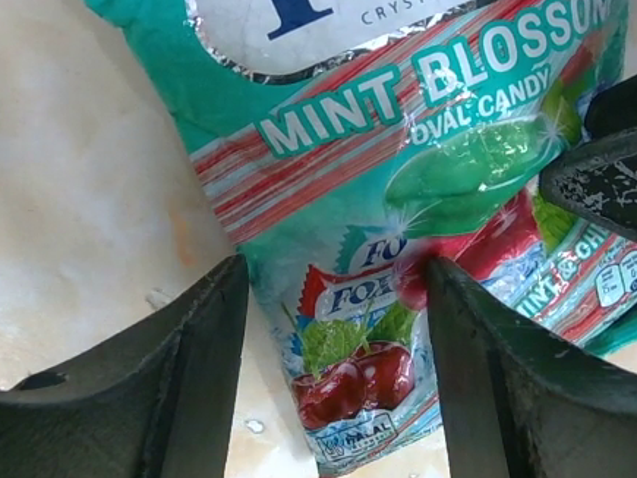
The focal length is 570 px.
Question: is the spot at pixel <444, 238> closer than 30 cm to the camera
(yes/no)
Answer: Yes

Question: Judge whether the teal mint packet seen at <400, 68> lies more than 6.4 cm away from the camera. (yes/no)
Answer: Yes

Question: Checking: how far is the spot at pixel <337, 166> from my camera right now? I need it in centimeters. Use a full sentence.
Answer: As far as I can tell, the spot at pixel <337, 166> is 12.2 cm from the camera.

Question: The spot at pixel <56, 37> nearer to the lens than the spot at pixel <390, 434>? (yes/no)
Answer: Yes

Question: please estimate depth for the spot at pixel <256, 63>
I need it in centimeters. Use a full sentence.
Answer: The distance from the camera to the spot at pixel <256, 63> is 11.3 cm.

Question: Now find how far the spot at pixel <256, 63> is from the teal mint packet seen at <400, 68>. I need it in centimeters. Use a full sentence.
Answer: In the real scene, the teal mint packet seen at <400, 68> and the spot at pixel <256, 63> are separated by 2.9 cm, point to point.

Question: Depth check: which is nearer the camera, the spot at pixel <349, 337> or the spot at pixel <186, 403>? Use a full sentence.
Answer: Between the spot at pixel <186, 403> and the spot at pixel <349, 337>, the nearer to the camera turns out to be the spot at pixel <186, 403>.

